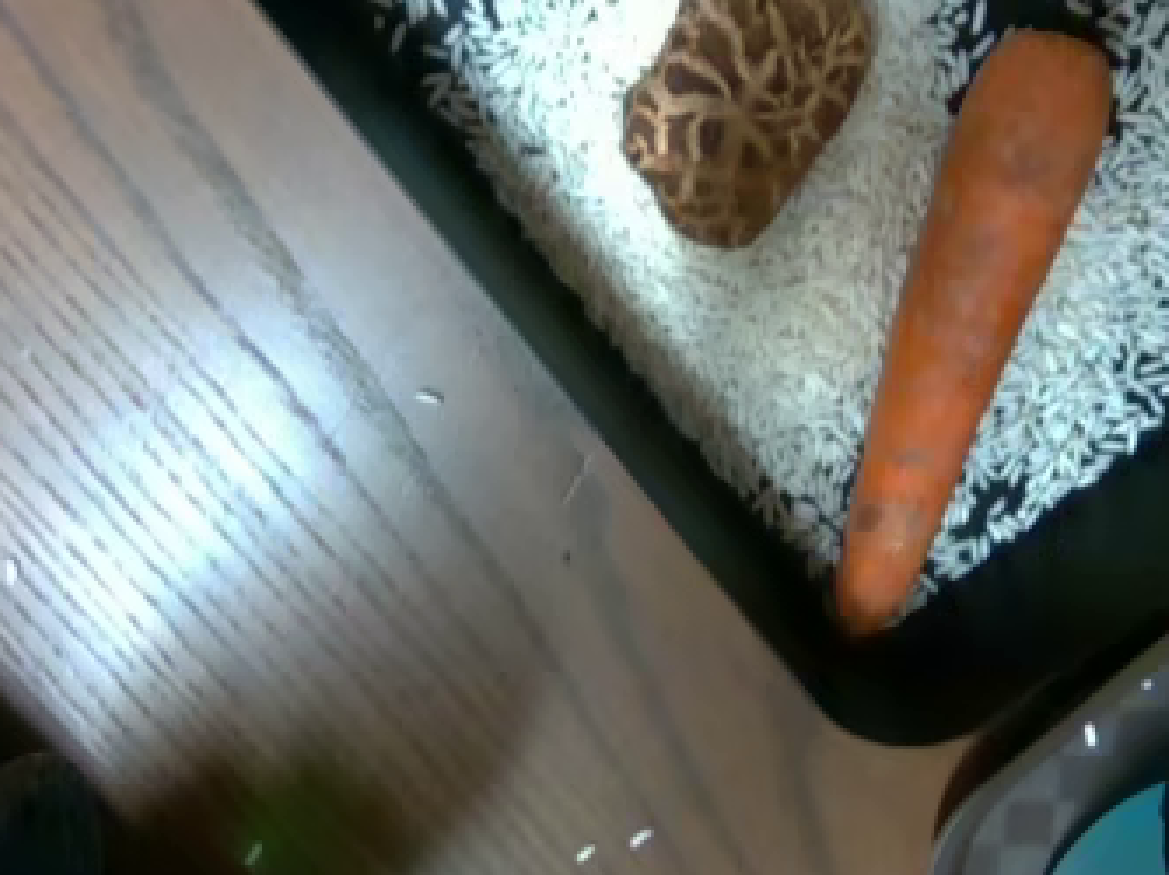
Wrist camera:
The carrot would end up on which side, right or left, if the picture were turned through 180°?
Left.
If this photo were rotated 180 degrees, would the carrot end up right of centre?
No.
